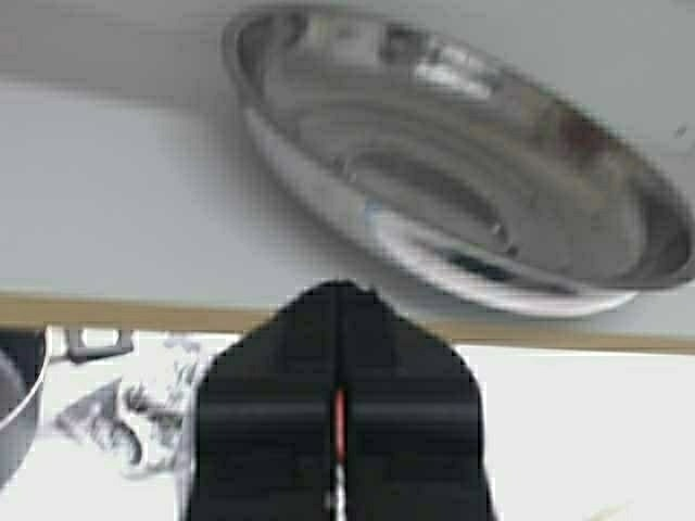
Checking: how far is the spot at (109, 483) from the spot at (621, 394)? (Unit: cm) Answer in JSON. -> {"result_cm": 62.7}
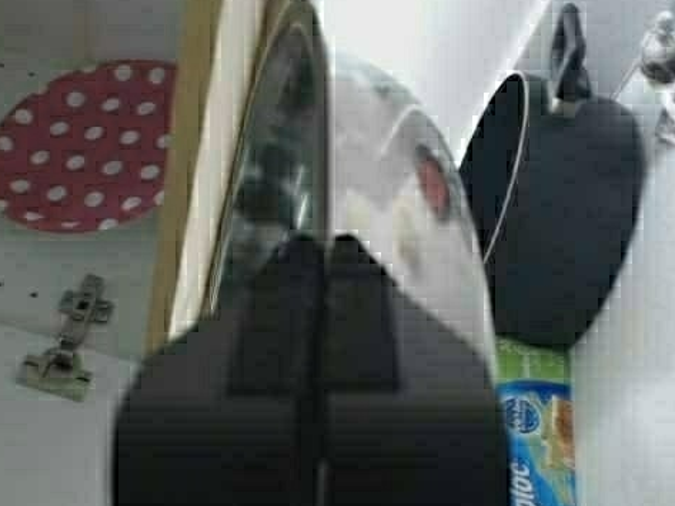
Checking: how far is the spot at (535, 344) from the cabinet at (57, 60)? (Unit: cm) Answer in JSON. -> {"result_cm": 53.4}
